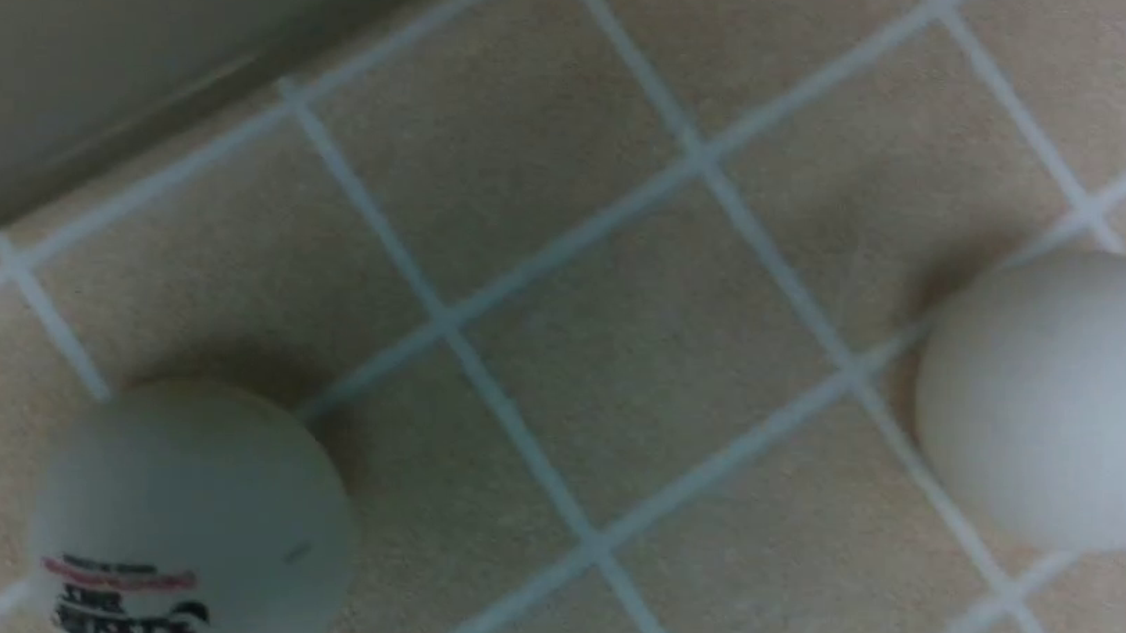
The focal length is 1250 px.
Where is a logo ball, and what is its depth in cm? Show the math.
Pixel: (192, 540)
Edge pixels: (28, 541), (354, 541)
Size in pixels = 354 - 28 = 326 px
Actual size ≈ 3.8 cm
Distance from the camera = focal length × actual size / size in pixels = 1250 × 3.8 / 326 = 14.6 cm
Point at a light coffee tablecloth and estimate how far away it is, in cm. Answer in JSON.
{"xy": [636, 375], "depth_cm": 18.9}
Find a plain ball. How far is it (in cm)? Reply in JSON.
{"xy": [1080, 401], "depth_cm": 16.1}
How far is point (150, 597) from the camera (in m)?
0.139
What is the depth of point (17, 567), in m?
0.176
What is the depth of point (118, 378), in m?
0.181
